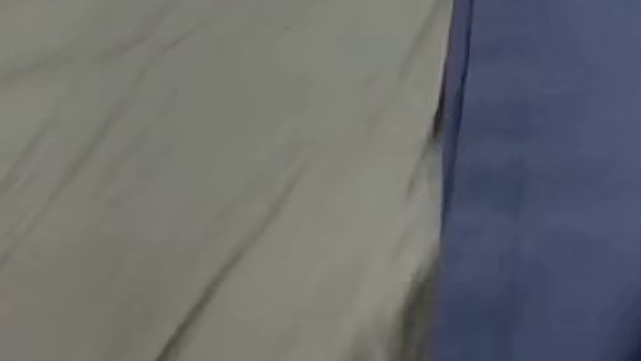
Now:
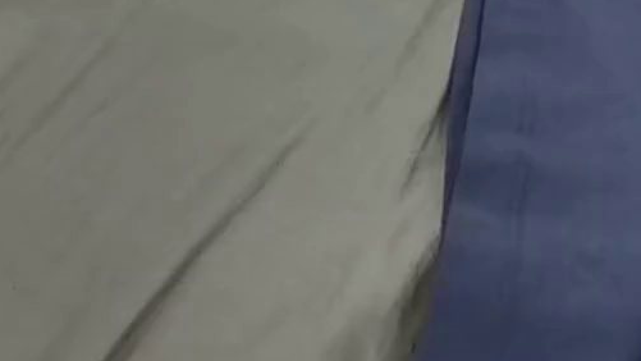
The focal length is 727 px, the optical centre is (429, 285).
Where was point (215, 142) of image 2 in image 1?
[228, 178]
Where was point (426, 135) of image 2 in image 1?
[423, 148]
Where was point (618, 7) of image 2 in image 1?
[605, 2]
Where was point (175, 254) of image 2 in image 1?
[198, 284]
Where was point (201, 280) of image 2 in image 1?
[222, 306]
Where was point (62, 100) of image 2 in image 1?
[87, 154]
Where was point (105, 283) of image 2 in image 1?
[137, 316]
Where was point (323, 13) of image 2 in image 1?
[320, 45]
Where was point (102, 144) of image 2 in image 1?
[126, 190]
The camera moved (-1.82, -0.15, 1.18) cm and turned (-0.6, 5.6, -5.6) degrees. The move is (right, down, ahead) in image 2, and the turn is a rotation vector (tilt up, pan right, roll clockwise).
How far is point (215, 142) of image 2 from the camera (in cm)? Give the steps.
Same point in image 1: (228, 178)
Lens distortion: too large to triangulate
Estimated depth: about 19.2 cm
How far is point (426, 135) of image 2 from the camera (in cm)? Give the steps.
Same point in image 1: (423, 148)
Lens distortion: small
Corrected for the turn = (423, 148) rotated by (0.6, -5.6, 5.6) degrees = (366, 136)
Shift in x = 366 - 426 = -60 px
Pixels from centre = 366 - 429 = -63 px
Depth = (focal length * move right - pixels from centre * move ahead) / shift = (727 * (-1.82) - (-63) * 1.18) / (-60) = (-1323.14 - (-74.34)) / (-60) = -1248.8 / (-60) = 20.8 cm
